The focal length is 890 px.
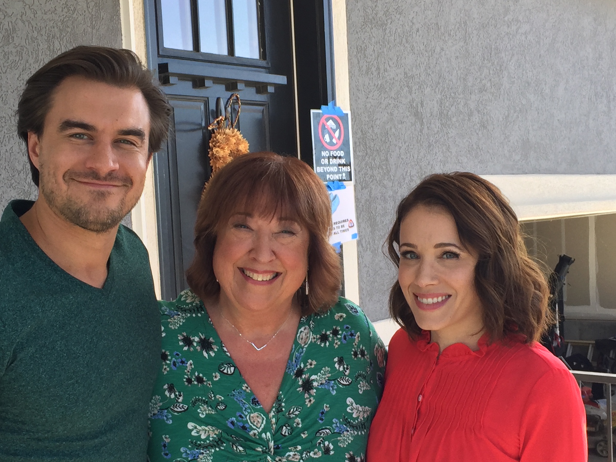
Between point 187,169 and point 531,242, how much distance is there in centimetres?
761

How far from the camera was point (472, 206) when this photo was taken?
5.56 feet

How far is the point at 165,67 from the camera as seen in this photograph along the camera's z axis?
10.9 feet

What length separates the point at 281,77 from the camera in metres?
3.86

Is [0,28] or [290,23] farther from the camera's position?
[290,23]

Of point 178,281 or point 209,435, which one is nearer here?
point 209,435

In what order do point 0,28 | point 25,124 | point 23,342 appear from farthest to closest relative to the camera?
1. point 0,28
2. point 25,124
3. point 23,342

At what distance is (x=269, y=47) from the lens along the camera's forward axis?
3.87 metres

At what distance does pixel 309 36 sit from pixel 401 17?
2.35ft

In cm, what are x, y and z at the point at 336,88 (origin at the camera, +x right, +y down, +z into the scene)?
(12, -62, 394)

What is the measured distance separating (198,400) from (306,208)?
17.0 inches

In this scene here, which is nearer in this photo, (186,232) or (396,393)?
(396,393)

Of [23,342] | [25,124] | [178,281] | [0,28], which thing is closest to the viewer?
[23,342]

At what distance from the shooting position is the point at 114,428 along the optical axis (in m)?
1.51

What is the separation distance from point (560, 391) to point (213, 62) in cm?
239

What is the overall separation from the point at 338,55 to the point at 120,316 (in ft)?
8.56

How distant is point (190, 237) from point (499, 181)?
2.40 meters

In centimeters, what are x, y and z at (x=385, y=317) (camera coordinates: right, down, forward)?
(37, 42, 429)

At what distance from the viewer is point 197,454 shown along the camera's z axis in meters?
1.60

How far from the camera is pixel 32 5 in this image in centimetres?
272

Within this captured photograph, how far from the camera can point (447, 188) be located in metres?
1.72

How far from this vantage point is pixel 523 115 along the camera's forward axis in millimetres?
5539

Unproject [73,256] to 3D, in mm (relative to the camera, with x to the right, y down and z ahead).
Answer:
(-413, 45, 1560)
